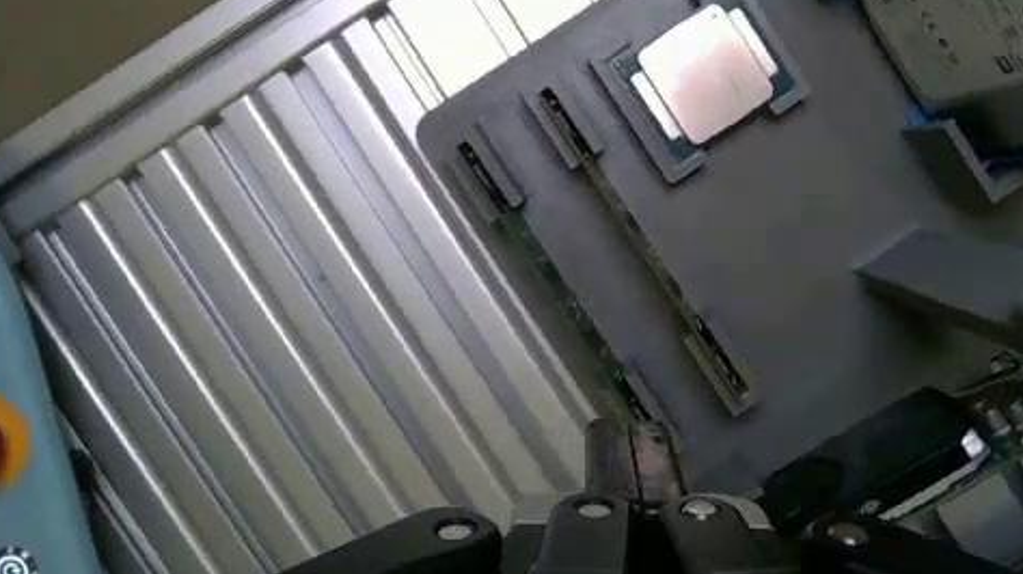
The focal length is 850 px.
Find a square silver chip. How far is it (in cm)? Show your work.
Position in the image: (706, 76)
Opposite edges: (672, 28), (740, 122)
Apparent size = √((740 − 672)² + (122 − 28)²) = 116 px
Physical size ≈ 4.3 cm
Depth = focal length × physical size / apparent size = 850 × 4.3 / 116 = 31.5 cm
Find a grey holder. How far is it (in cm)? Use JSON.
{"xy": [819, 238], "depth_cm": 33.2}
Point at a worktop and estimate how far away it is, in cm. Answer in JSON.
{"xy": [301, 238], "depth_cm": 34.4}
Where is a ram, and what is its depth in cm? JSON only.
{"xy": [646, 249], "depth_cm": 33.1}
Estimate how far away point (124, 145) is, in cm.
34.2
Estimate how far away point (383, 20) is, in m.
0.34
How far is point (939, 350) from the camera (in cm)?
33.4
